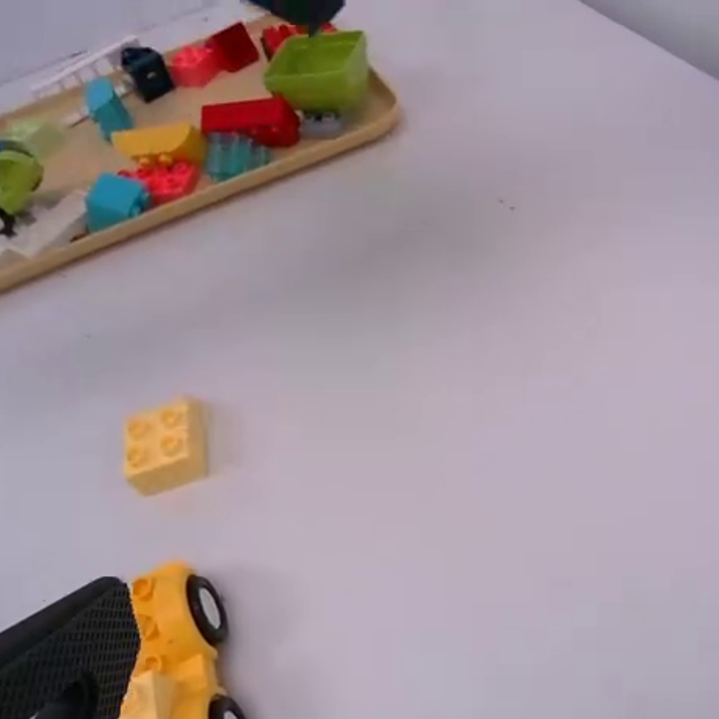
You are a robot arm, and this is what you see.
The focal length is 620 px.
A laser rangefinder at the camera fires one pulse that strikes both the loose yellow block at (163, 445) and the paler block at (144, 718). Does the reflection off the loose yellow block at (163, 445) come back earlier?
no
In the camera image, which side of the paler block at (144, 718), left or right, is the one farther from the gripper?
left
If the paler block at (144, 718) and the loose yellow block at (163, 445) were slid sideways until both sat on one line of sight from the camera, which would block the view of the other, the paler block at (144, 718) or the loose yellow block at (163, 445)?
the paler block
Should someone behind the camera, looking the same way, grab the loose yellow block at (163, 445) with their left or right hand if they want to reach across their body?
right
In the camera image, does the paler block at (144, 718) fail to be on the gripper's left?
no
